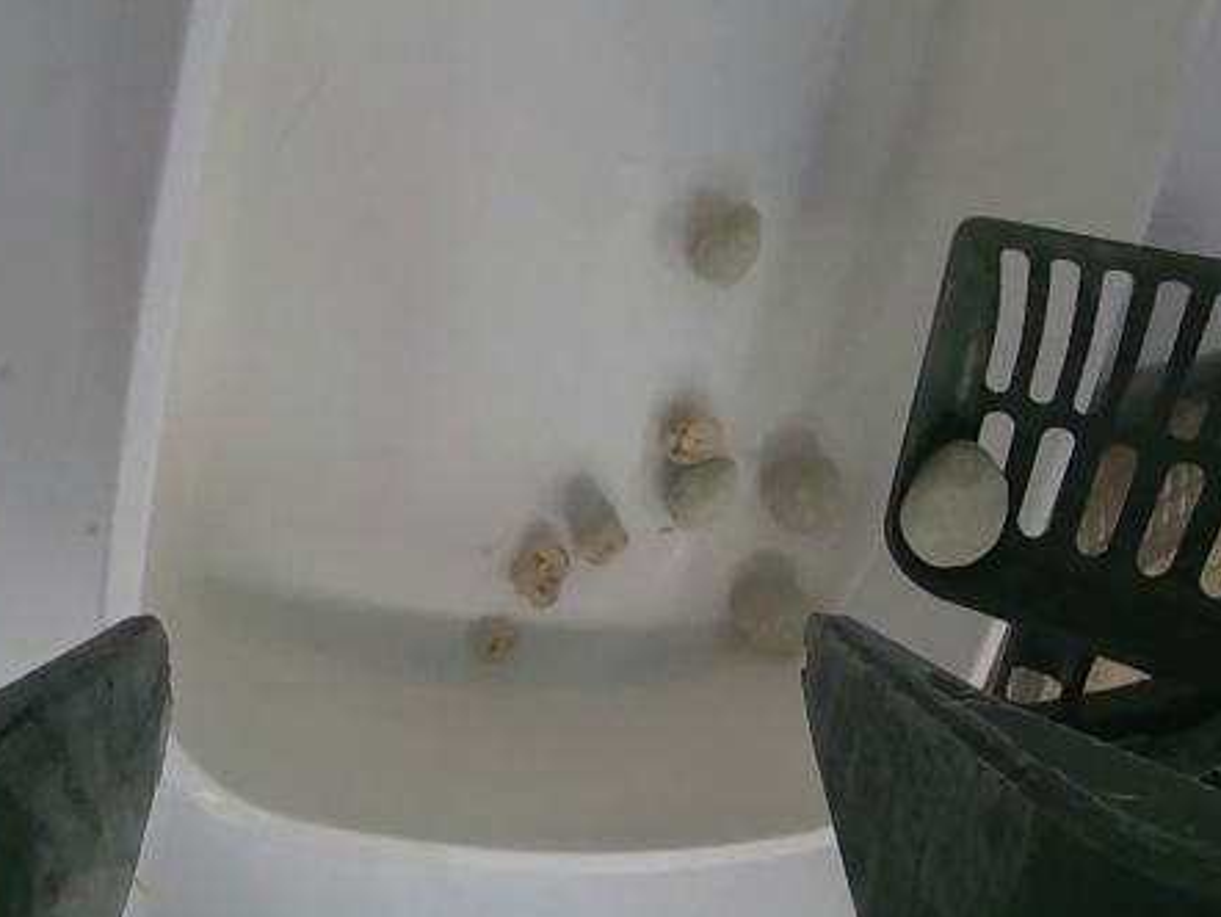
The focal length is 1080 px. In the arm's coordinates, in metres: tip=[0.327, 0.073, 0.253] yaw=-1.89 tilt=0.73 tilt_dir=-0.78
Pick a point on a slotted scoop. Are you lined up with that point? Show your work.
Slotted scoop: at (948, 410)
Going straight down, the gripper lands at: (235, 412)
Error right in the picture ≈ 0.167 m
Error up in the picture ≈ 0.010 m
Picture right, in the arm's axes = (cos(yaw), sin(yaw)) = (cos(-1.89), sin(-1.89)) = (-0.314, -0.949)
Picture up, in the arm's axes = (-sin(yaw), cos(yaw)) = (0.949, -0.314)
Move = error right * picture right + error up * picture up = 0.167 * (-0.314, -0.949) + 0.010 * (0.949, -0.314) = (-0.043, -0.162) m
New position = tip + move = (0.327, 0.073) + (-0.043, -0.162) = (0.284, -0.089) m
Distance to move = sqrt((-0.043)^2 + (-0.162)^2) = 0.168 m
Lined up (within 0.02 m)? 0.168 >= 0.02, so no
